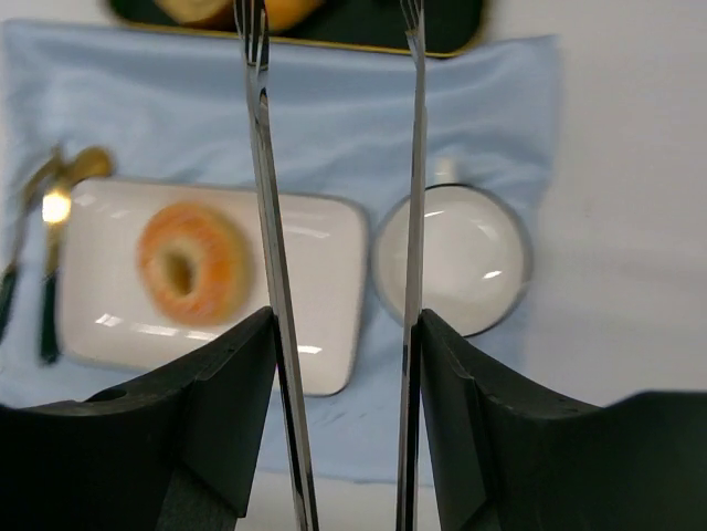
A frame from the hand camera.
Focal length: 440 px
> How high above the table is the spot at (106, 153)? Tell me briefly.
It's 0 mm up.
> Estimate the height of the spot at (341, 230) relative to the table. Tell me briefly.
Its height is 24 mm.
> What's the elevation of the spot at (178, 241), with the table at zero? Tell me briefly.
Its height is 39 mm.
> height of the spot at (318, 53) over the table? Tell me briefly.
It's 21 mm up.
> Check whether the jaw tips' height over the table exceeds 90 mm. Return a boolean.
true
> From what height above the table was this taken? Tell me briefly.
It's 351 mm up.
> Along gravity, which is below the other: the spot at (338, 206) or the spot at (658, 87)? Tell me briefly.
The spot at (658, 87) is lower.
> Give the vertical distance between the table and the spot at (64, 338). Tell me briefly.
Its height is 23 mm.
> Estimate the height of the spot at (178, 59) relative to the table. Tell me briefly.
Its height is 16 mm.
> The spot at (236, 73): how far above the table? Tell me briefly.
It's 16 mm up.
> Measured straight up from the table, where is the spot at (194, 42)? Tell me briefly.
It's 19 mm up.
